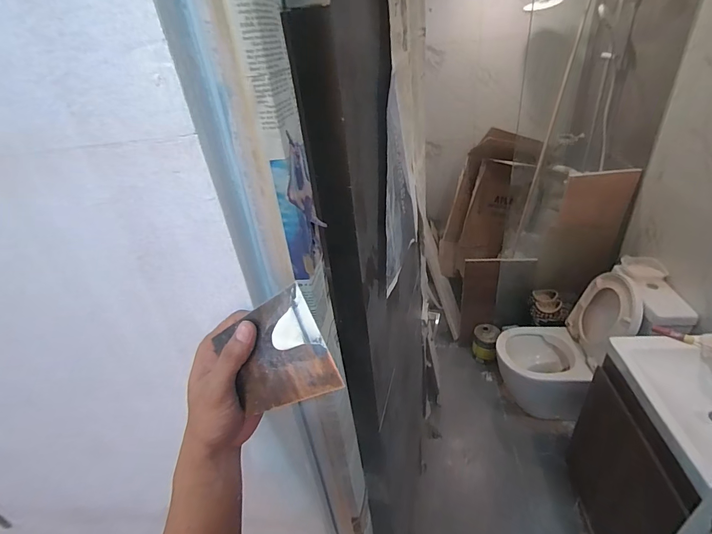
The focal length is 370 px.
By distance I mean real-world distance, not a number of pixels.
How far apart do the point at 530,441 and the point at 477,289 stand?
2.684ft

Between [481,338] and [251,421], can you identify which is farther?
[481,338]

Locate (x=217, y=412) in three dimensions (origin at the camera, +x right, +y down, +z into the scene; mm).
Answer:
(-119, 125, 318)

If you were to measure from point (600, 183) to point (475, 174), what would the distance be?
702 millimetres

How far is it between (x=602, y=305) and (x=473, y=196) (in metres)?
0.968

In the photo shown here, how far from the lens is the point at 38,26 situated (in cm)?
23.6

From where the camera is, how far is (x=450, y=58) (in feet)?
7.465

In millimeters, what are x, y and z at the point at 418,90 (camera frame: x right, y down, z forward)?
(137, -384, 808)

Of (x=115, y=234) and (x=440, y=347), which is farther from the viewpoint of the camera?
(x=440, y=347)

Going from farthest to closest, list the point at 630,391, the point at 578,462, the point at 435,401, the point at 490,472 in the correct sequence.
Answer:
the point at 435,401
the point at 490,472
the point at 578,462
the point at 630,391

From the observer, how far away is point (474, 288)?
7.118 ft

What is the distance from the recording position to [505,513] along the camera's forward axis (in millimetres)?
1615

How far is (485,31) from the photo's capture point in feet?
7.093

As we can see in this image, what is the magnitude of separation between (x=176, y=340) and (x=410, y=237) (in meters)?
0.419

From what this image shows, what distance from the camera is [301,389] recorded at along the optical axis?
32.6cm

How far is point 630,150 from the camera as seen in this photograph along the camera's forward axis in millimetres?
1910

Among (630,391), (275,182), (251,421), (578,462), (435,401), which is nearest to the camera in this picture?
(275,182)

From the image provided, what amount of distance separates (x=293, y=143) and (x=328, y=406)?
329 mm

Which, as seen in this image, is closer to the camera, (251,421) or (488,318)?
(251,421)

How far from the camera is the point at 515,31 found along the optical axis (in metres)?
2.116

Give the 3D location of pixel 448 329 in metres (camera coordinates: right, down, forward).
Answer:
(0.599, 0.406, 2.398)

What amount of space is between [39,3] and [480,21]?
2471 mm

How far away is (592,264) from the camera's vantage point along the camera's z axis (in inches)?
75.84
